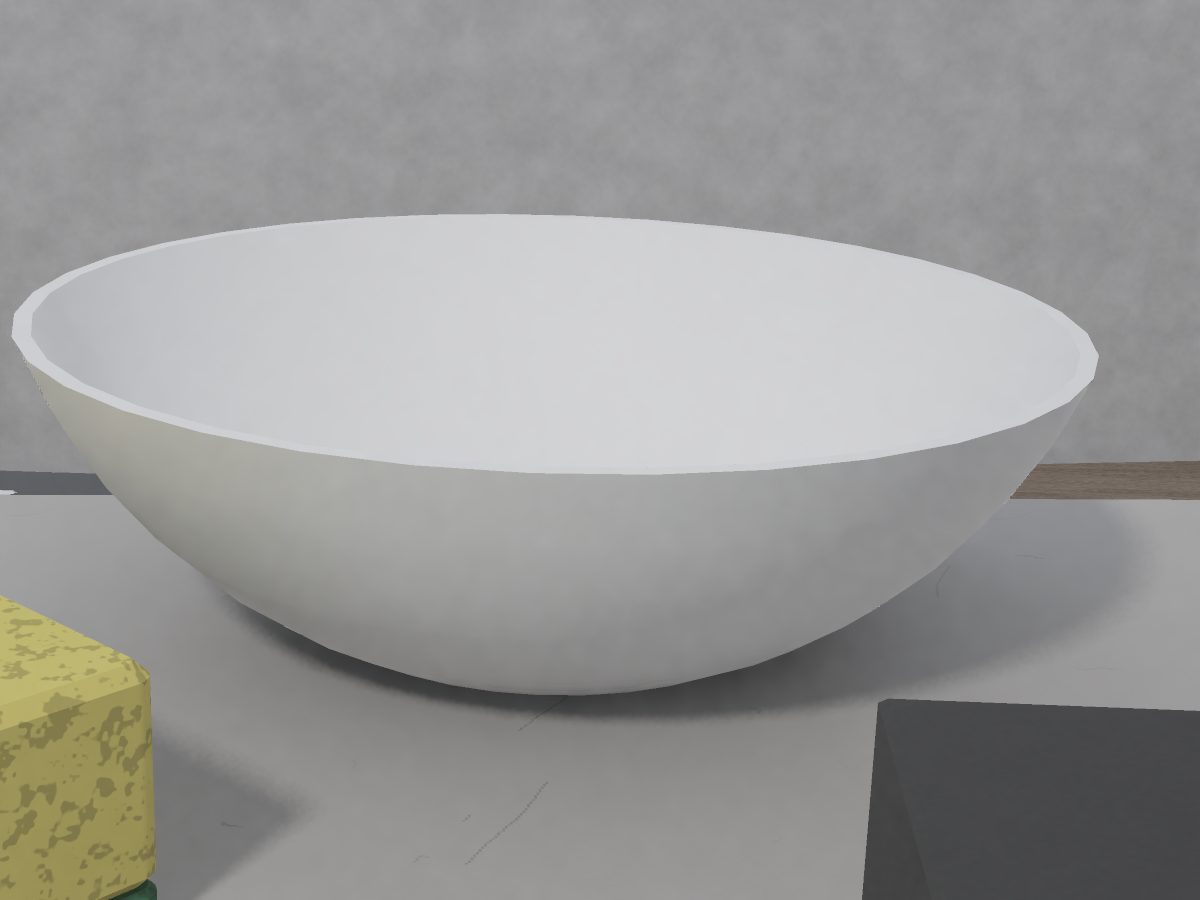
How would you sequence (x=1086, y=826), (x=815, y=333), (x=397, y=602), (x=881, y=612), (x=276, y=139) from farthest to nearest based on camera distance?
(x=276, y=139) > (x=815, y=333) > (x=881, y=612) > (x=397, y=602) > (x=1086, y=826)

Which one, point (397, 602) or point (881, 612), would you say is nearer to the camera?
point (397, 602)

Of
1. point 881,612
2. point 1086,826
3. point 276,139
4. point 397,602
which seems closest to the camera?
point 1086,826

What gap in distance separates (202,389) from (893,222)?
8.171 feet

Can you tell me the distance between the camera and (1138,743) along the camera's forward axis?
178 mm

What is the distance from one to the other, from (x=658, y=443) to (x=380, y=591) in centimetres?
14.1

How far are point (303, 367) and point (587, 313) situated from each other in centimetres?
6.4

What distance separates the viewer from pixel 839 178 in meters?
2.787

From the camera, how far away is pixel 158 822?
0.287m

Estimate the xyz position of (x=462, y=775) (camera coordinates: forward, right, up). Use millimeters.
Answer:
(305, -20, -48)

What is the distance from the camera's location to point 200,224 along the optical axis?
2.655 meters

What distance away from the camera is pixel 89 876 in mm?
249

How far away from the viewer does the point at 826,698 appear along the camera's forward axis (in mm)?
336

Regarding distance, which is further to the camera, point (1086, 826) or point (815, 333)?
point (815, 333)

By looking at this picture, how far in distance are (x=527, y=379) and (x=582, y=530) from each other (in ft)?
0.524

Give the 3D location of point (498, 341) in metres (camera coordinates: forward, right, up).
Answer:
(0.436, -0.022, 0.023)

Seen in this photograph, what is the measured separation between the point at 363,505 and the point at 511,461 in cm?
14.5

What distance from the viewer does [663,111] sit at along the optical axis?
271.7 centimetres

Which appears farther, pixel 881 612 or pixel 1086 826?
pixel 881 612

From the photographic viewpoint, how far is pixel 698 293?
43.7 centimetres

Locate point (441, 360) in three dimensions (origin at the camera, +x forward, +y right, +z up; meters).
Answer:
(0.432, -0.033, 0.019)

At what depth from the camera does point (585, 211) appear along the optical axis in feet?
8.985

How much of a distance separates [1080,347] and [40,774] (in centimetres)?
19.0
